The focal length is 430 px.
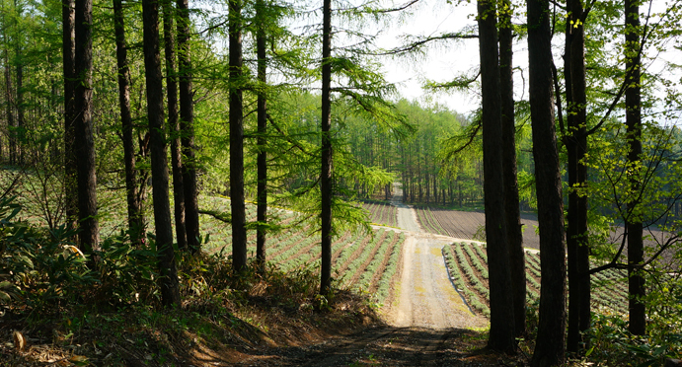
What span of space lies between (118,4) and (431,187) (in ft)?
236

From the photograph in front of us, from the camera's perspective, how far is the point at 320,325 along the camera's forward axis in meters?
10.3

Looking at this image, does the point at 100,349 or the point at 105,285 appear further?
the point at 105,285

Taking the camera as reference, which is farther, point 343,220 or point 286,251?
point 286,251

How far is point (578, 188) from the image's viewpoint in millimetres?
5991

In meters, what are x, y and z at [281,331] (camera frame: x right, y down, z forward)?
(-1.15, 2.98, 8.80)

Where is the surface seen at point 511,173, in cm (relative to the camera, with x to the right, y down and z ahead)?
(326, -20, 794)

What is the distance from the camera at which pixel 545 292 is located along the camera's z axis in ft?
17.7

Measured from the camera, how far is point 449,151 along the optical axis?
1105cm

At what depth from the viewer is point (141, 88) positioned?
13715mm

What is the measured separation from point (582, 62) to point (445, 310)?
43.8 ft

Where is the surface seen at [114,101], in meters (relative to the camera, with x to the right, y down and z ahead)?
(-7.38, -2.72, 14.89)

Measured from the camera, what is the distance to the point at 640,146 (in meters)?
8.04

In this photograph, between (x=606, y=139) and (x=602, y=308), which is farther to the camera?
(x=602, y=308)

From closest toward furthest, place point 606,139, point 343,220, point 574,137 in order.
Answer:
1. point 574,137
2. point 606,139
3. point 343,220

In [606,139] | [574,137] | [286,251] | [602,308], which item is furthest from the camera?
[286,251]

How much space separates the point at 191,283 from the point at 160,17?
15.3 feet

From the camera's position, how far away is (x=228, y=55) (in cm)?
1069

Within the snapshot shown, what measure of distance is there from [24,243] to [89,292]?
1.38 metres

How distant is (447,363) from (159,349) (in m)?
4.10

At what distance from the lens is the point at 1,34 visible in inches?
1272

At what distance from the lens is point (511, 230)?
810 cm

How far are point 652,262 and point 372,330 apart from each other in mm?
7202
